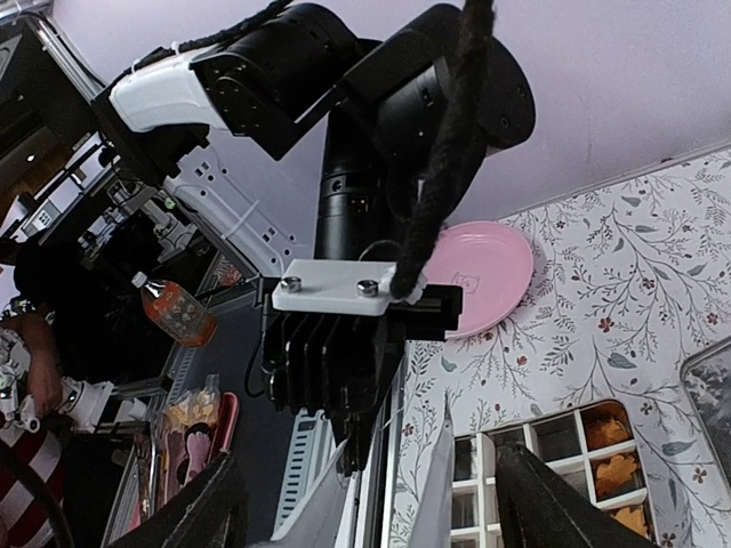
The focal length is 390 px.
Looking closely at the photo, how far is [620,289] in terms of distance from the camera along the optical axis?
0.388 metres

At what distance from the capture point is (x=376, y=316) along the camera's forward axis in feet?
0.373

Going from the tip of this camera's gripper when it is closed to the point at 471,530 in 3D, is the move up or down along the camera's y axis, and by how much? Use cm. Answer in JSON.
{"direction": "down", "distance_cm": 15.9}

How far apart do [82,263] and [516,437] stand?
3.483 metres

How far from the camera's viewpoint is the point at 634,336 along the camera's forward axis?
34.3 centimetres

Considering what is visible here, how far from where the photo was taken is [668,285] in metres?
0.352

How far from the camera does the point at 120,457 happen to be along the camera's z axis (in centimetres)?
68.7

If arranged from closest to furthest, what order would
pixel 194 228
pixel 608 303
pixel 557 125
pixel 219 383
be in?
pixel 608 303
pixel 557 125
pixel 219 383
pixel 194 228

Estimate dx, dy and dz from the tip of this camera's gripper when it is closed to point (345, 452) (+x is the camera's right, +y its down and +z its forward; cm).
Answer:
(-1.3, 4.3, 9.7)

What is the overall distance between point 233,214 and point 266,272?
0.077 metres

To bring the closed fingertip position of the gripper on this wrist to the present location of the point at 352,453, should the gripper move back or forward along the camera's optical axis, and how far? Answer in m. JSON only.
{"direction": "forward", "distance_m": 0.097}

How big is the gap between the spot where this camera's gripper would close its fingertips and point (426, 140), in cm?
12.7

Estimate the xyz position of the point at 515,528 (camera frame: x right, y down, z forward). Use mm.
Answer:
(38, 66, 80)

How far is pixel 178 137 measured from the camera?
365 millimetres

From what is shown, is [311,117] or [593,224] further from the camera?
[593,224]

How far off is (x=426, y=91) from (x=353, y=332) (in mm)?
99

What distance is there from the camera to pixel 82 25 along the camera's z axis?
0.436m

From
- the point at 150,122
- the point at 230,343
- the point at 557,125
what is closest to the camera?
the point at 150,122

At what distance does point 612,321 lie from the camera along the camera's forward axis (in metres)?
0.370

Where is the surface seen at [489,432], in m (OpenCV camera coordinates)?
(0.110, 0.144, 0.318)

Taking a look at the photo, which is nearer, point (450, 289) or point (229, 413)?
point (450, 289)

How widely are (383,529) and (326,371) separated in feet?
1.151

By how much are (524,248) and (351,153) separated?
354 millimetres

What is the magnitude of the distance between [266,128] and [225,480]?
17.0 centimetres

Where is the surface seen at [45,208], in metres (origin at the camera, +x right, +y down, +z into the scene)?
(-2.902, -0.572, 2.647)

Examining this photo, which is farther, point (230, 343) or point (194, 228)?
point (194, 228)

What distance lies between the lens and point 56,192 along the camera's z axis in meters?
2.855
